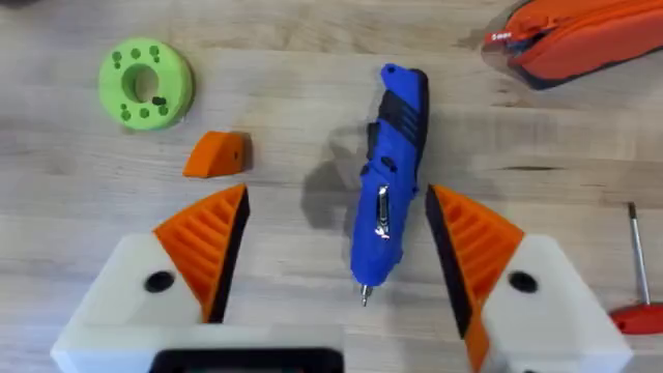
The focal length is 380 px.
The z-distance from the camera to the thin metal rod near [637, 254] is 37 centimeters.
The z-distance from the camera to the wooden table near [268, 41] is 38 centimeters.
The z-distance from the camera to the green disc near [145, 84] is 38 centimeters.
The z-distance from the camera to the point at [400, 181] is 34 centimeters.
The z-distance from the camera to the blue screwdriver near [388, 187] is 34 centimeters.
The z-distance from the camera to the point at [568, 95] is 36 centimeters.
